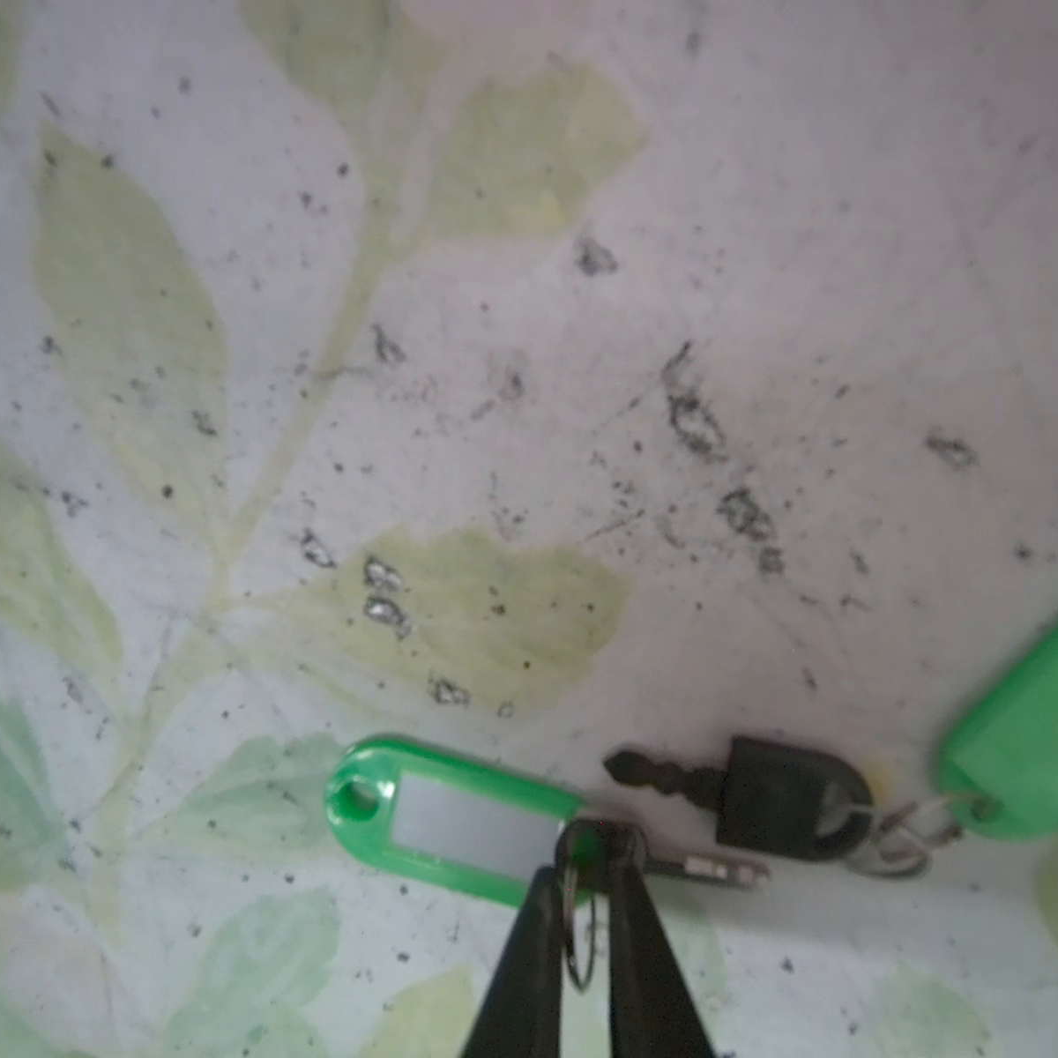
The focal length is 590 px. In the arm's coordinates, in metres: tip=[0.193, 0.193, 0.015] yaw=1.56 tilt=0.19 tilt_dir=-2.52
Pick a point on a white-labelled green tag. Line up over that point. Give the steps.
White-labelled green tag: at (460, 825)
Where the gripper would land: (591, 874)
Error right in the image ≈ -0.022 m
Error up in the image ≈ 0.005 m
Image right, in the arm's axes = (cos(yaw), sin(yaw)) = (cos(1.56), sin(1.56)) = (0.011, 1.000)
Image up, in the arm's axes = (-sin(yaw), cos(yaw)) = (-1.000, 0.011)
Move = error right × image right + error up × image up = -0.022 × (0.011, 1.000) + 0.005 × (-1.000, 0.011) = (-0.005, -0.022) m
New position = tip + move = (0.193, 0.193) + (-0.005, -0.022) = (0.188, 0.171) m
Distance to move = √((-0.005)² + (-0.022)²) = 0.023 m
Lined up already (within 0.02 m)? 0.023 ≥ 0.02, so no
